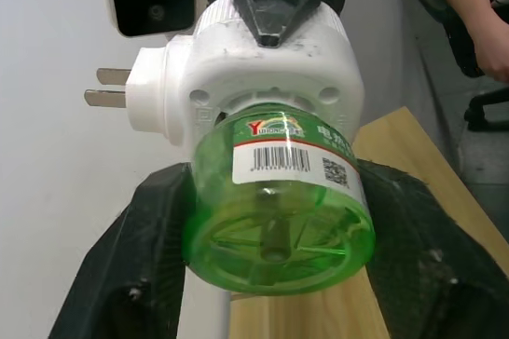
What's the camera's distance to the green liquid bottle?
73 mm.
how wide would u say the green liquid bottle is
34 mm.
